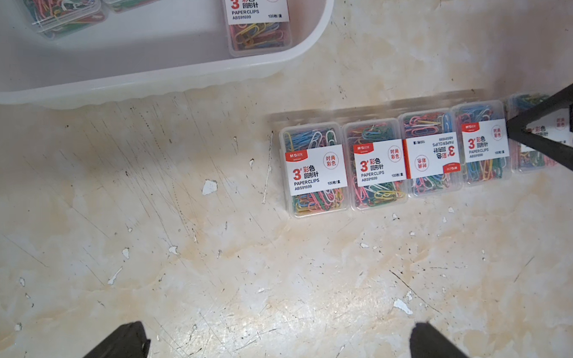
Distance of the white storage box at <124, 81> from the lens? 0.160 m.
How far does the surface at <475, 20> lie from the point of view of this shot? 0.297 m.
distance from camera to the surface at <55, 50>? 0.206 m.
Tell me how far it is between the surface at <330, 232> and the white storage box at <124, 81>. 0.191 m.
